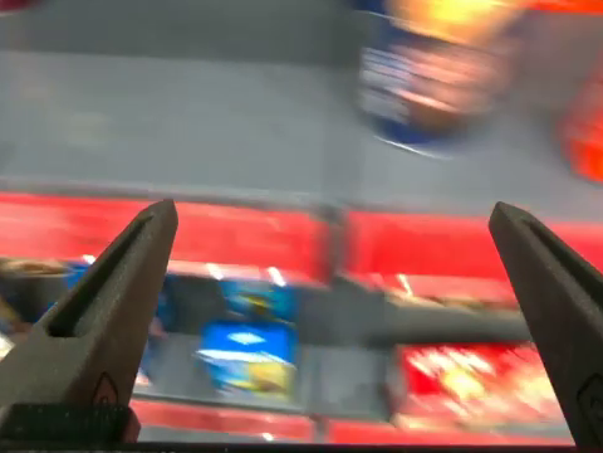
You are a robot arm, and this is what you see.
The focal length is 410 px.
Operator: the depth at point (101, 311)?
Options: 12.9 centimeters | 8.2 centimeters
Robot: 8.2 centimeters
Operator: Can you tell if point (474, 235) is more than 40 centimeters away from the camera?
Options: Yes | No
Robot: No
Operator: Could you tell me how far apart point (101, 311) and point (474, 235) really are?
Options: 30.0 centimeters | 11.7 centimeters | 18.7 centimeters | 48.0 centimeters
Robot: 18.7 centimeters
Operator: Tell me the distance between the camera and point (209, 96).
Options: 27.5 centimeters | 17.8 centimeters
Robot: 27.5 centimeters
Operator: distance from camera to point (540, 117)?
Options: 25.6 centimeters | 43.8 centimeters
Robot: 25.6 centimeters
Operator: Tell me which of point (221, 72) and point (371, 318) is more distant from the lens.
Options: point (221, 72) | point (371, 318)
Robot: point (371, 318)
Operator: Estimate the camera's range to point (329, 242).
Options: 11.2 centimeters | 22.8 centimeters | 16.0 centimeters
Robot: 22.8 centimeters
Operator: distance from point (540, 117) to point (209, 96)?
Options: 15.3 centimeters | 21.5 centimeters
Robot: 21.5 centimeters
